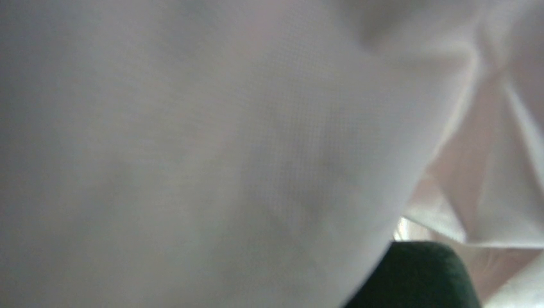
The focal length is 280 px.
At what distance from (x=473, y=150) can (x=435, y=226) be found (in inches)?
2.07

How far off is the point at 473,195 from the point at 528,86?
0.068 m

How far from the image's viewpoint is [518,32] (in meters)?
0.148

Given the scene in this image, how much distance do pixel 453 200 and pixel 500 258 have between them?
5.9cm

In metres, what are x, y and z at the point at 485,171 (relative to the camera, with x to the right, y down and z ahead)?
(0.127, 0.010, 0.165)

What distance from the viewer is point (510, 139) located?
0.520ft

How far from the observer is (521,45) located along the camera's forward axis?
149 millimetres

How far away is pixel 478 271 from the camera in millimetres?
188

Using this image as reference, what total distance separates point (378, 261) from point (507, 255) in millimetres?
217

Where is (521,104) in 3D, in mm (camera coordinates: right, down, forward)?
(140, -29, 155)

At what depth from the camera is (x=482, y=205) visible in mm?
170

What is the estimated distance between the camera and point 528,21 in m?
0.147

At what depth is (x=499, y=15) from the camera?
146mm

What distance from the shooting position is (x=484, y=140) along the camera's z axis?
16.1cm

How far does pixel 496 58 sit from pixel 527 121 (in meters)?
0.041

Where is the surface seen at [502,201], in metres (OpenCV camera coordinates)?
(0.139, 0.028, 0.167)

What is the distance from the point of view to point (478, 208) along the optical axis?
0.561ft
